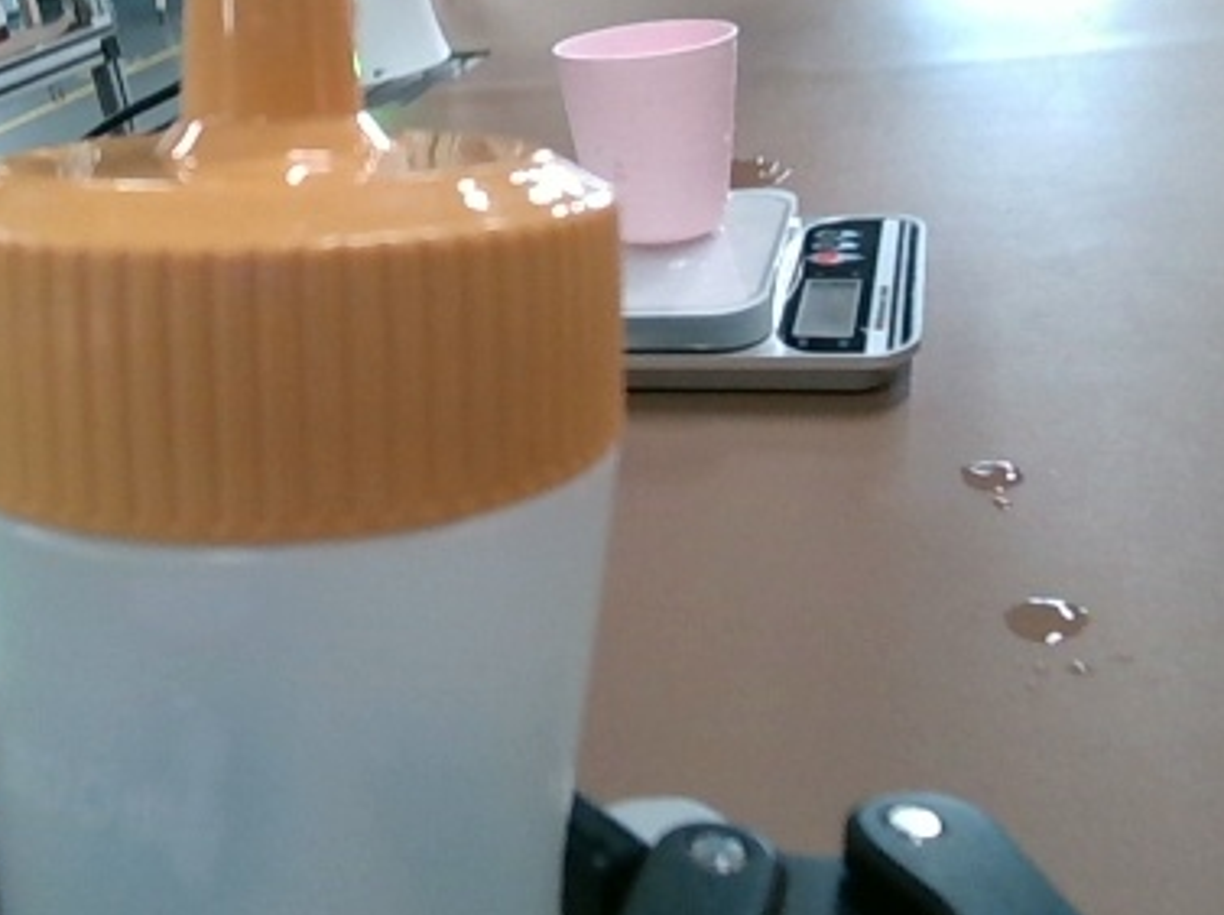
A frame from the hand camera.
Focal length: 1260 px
1. If a depth map placed the bottle at [267, 397] at the distance where the pink cup at [650, 85] really is, would the mapped distance for the bottle at [267, 397] be too high or too low?
too high
2. If the two objects switched spots, which would shift left in the camera's view, the bottle at [267, 397] or the pink cup at [650, 85]?
the pink cup
3. To tow the pink cup at [650, 85] over to the bottle at [267, 397], which way should the robot drag it, right or left?
left
4. With only the camera's flash lighting them and equally reflective surfaces, which should I tell someone will look brighter, the bottle at [267, 397] or the pink cup at [650, 85]?
the bottle
